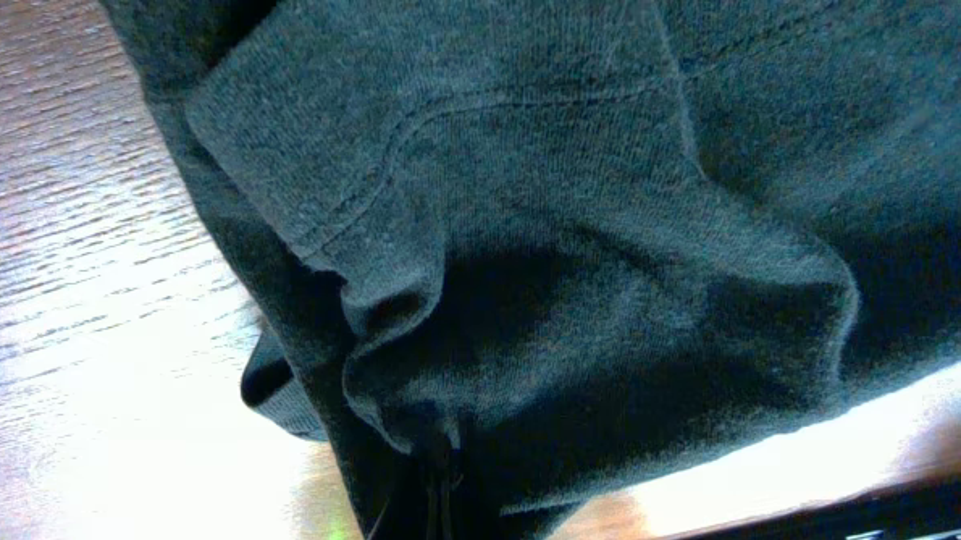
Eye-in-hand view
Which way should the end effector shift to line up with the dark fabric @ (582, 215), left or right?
The answer is right.

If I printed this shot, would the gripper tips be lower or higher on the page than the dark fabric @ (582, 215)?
In the shot, the gripper tips appear lower than the dark fabric @ (582, 215).

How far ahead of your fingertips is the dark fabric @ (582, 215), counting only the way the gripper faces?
About 51 mm along the axis.

